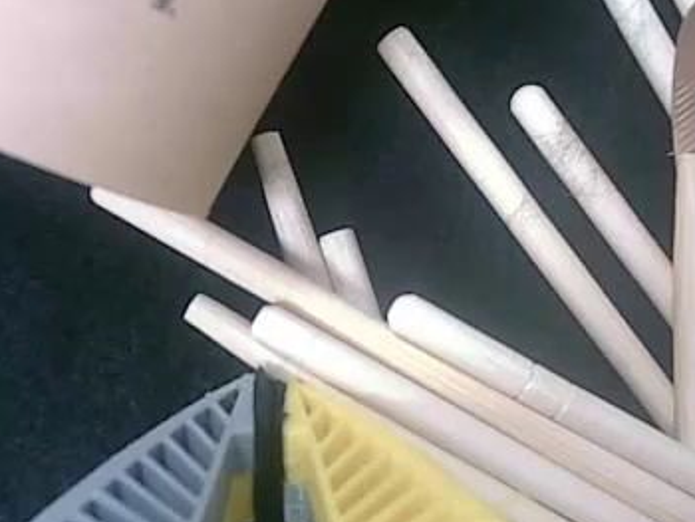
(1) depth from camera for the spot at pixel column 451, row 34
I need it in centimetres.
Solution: 13.9 centimetres
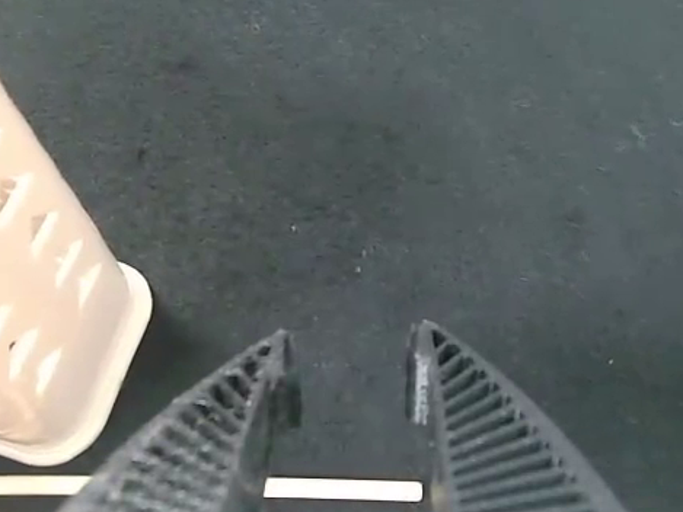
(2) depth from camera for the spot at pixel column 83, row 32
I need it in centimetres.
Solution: 28.0 centimetres
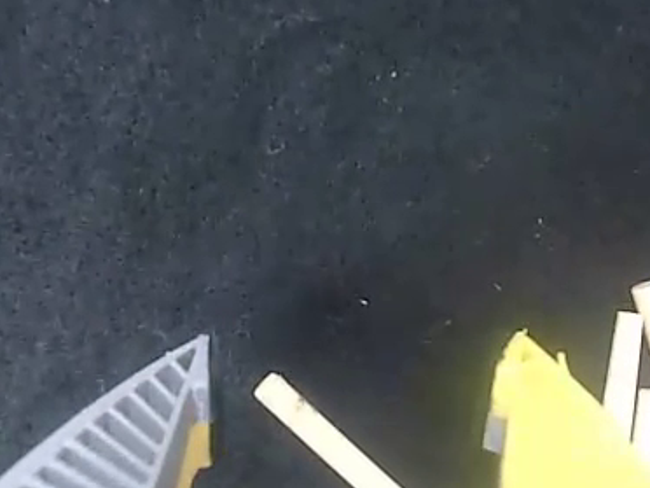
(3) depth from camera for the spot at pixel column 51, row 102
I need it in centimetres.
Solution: 13.8 centimetres
